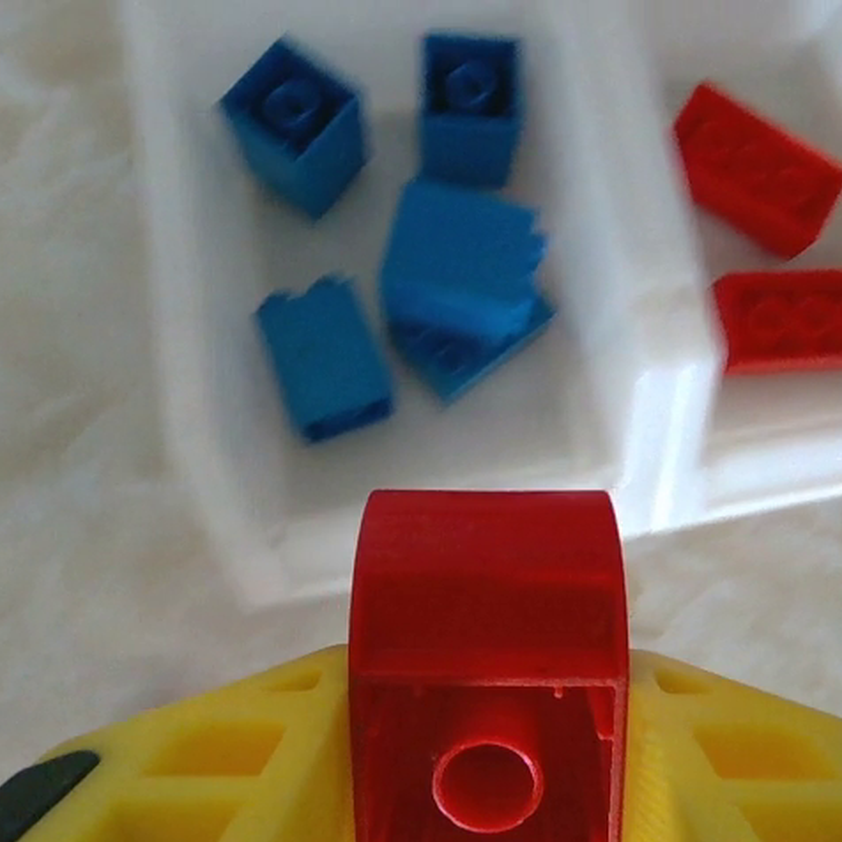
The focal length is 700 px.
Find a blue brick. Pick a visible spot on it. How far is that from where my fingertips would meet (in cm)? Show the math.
Where the fingertips would meet: pixel (489, 684), depth ≈ 9.4 cm
Blue brick: pixel (292, 115), depth ≈ 21.2 cm
Ahead = object depth - fingertip depth = 21.2 - 9.4 = 11.8 cm
Right of the fingertips ≈ -5.9 cm
Down from the fingertips ≈ -13.0 cm
Straight-line distance = √(ahead² + right² + down²) = √(11.8² + (-5.9)² + (-13.0)²) = 18.5 cm
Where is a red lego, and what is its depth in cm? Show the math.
Pixel: (489, 628)
Edge pixels: (349, 670), (627, 670)
Apparent size = 627 - 349 = 278 px
True size ≈ 3.0 cm
Depth = focal length · true size / apparent size = 700 · 3.0 / 278 = 7.6 cm
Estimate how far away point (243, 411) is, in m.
0.186
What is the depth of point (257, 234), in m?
0.247
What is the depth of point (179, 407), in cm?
15.8
